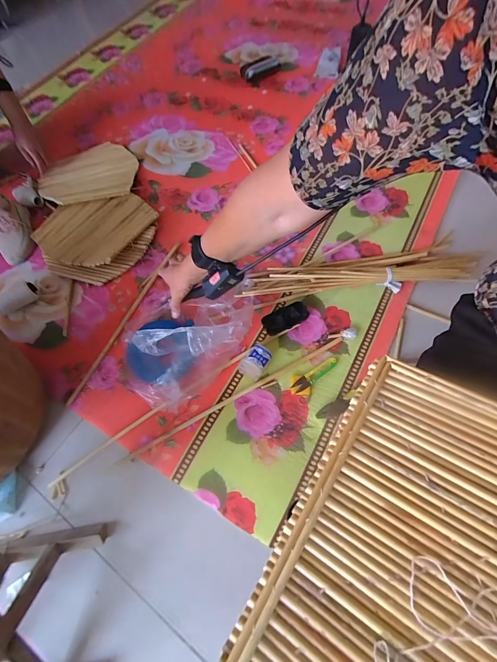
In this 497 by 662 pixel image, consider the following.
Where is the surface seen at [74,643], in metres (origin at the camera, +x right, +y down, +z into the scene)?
(-0.282, 0.507, 0.489)

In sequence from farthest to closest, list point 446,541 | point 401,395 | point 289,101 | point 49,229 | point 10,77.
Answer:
point 10,77 → point 289,101 → point 49,229 → point 401,395 → point 446,541

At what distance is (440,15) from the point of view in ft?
0.478

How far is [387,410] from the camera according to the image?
10.46 inches

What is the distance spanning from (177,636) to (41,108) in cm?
170.7

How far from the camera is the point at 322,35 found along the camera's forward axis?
141.8 centimetres

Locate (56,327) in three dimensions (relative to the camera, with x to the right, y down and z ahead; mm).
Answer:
(-483, -10, 755)

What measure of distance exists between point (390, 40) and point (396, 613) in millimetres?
342

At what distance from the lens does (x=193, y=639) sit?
47.2 cm

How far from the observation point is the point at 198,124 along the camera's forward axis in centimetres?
108.6

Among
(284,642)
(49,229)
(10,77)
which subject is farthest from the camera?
(10,77)

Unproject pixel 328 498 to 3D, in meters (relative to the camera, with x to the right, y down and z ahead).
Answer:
(0.061, 0.126, 0.227)

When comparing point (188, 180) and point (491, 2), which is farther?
point (188, 180)

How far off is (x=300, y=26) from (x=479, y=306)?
5.718 feet

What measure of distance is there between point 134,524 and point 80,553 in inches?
3.94

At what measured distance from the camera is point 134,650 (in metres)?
0.484

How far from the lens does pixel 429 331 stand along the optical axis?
0.680 metres

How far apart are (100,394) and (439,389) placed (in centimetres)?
63.7

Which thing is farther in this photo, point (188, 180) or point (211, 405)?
point (188, 180)

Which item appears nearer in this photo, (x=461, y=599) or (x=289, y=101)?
(x=461, y=599)

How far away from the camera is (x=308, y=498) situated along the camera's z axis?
226mm

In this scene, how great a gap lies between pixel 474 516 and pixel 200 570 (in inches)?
19.10

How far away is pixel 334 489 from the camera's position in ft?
0.756
